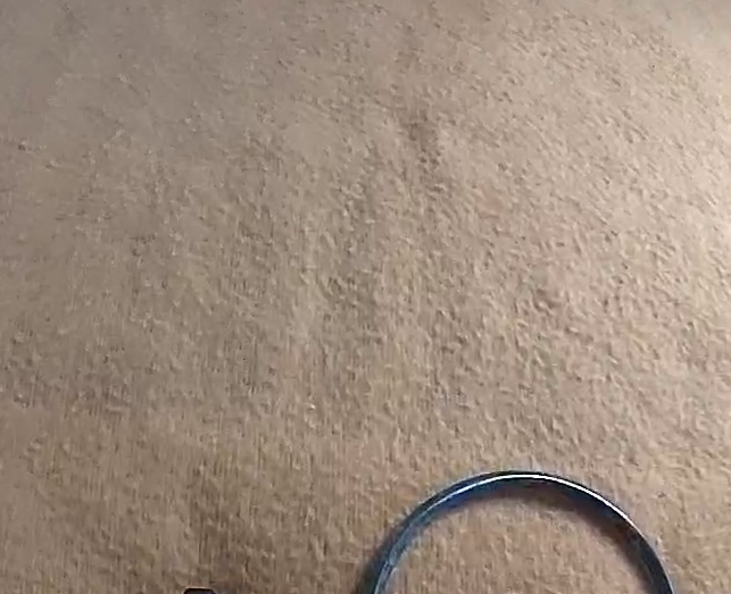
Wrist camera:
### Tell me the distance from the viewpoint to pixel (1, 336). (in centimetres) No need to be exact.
13 cm

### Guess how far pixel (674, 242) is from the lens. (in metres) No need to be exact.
0.18 m

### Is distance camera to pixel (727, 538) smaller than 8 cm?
no

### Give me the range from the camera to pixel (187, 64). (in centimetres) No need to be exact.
18 cm

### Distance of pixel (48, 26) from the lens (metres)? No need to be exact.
0.18 m

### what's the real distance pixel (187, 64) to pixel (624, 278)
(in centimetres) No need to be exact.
13 cm

